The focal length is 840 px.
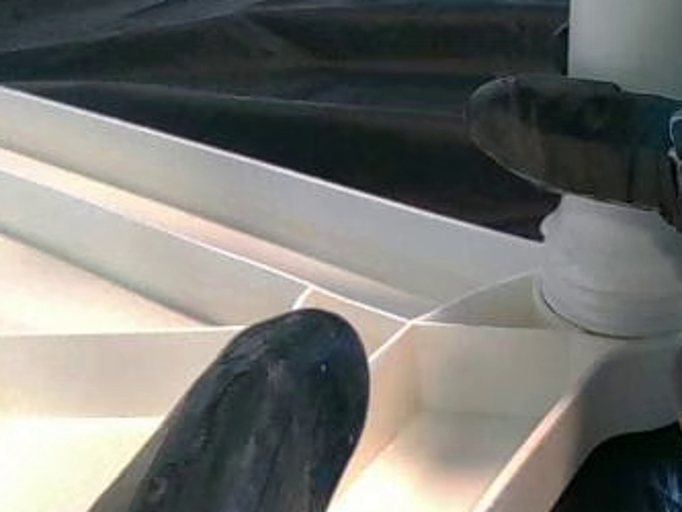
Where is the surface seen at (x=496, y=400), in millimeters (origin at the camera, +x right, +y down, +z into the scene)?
(42, 39, 221)

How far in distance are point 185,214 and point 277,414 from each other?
0.260m

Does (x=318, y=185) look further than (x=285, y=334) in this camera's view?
Yes

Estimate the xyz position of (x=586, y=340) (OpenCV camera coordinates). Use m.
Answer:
(0.063, 0.022, 0.208)

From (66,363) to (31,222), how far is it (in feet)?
0.352

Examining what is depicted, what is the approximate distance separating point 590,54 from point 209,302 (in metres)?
0.147

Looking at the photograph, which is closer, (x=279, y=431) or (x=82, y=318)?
(x=279, y=431)

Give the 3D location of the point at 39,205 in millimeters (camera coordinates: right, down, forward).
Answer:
(-110, -18, 326)

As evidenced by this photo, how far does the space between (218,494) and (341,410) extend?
1.17 inches

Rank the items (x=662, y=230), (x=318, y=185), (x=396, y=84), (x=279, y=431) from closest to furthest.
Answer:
(x=279, y=431), (x=662, y=230), (x=318, y=185), (x=396, y=84)

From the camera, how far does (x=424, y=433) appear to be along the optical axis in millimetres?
222

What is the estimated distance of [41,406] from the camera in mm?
248

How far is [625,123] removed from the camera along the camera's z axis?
6.89 inches

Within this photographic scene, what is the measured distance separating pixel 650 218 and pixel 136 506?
0.161 m

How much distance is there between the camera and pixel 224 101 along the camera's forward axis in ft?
1.305

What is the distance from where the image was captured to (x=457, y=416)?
0.225 m

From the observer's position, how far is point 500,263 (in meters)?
0.250

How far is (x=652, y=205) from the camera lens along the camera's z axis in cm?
17.7

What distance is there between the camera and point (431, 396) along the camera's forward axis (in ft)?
0.747

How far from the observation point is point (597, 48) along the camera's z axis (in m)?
0.193

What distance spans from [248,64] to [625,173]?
34.0 cm

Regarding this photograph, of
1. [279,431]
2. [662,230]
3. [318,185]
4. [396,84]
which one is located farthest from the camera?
[396,84]

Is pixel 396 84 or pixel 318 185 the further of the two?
pixel 396 84
